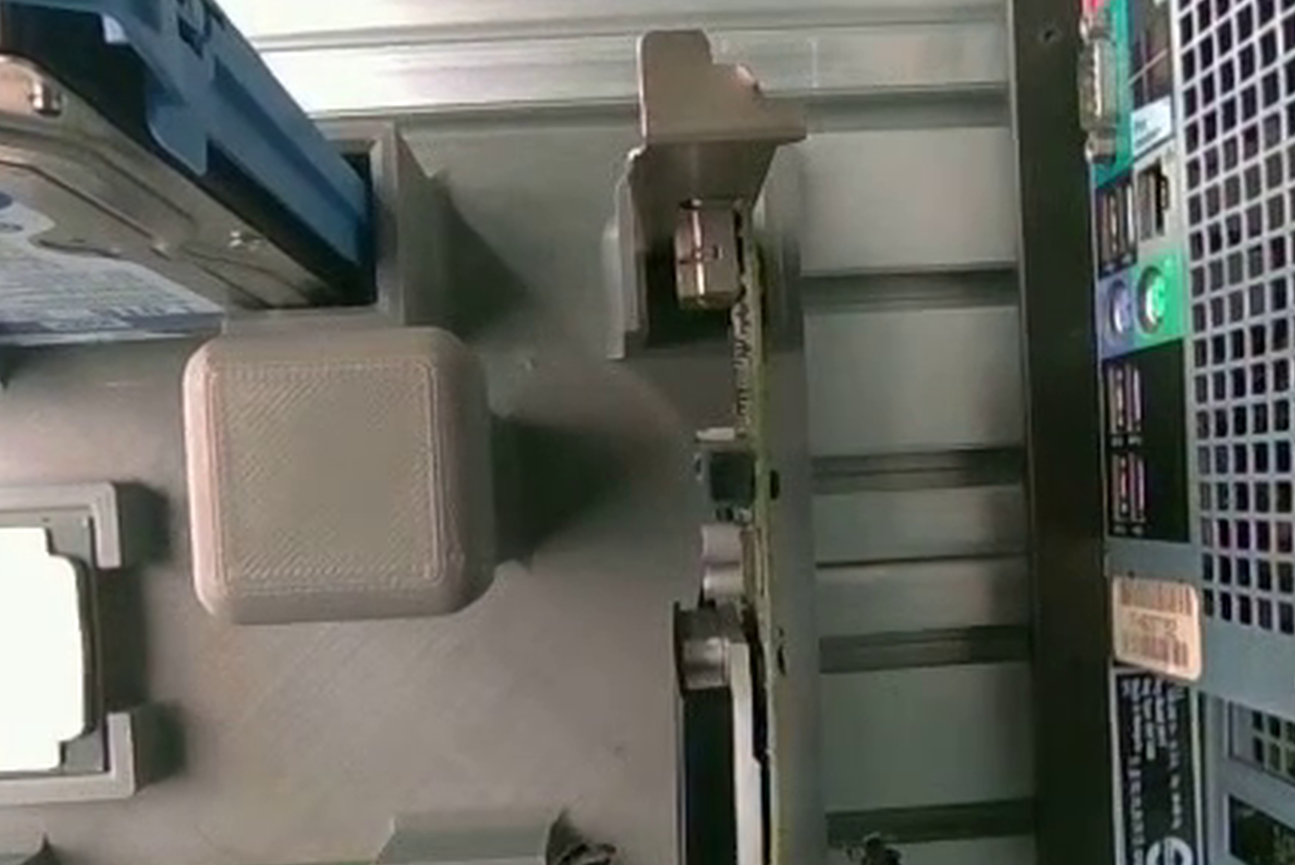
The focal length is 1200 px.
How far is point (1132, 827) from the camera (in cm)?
25.3
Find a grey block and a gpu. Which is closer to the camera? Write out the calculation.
Grey block: at (332, 471), depth ~ 11.8 cm
Gpu: at (738, 563), depth ~ 18.7 cm
Depths: 11.8 < 18.7
Closer to the camera: grey block
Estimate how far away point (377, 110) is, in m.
0.26
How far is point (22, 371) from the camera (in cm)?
25.2
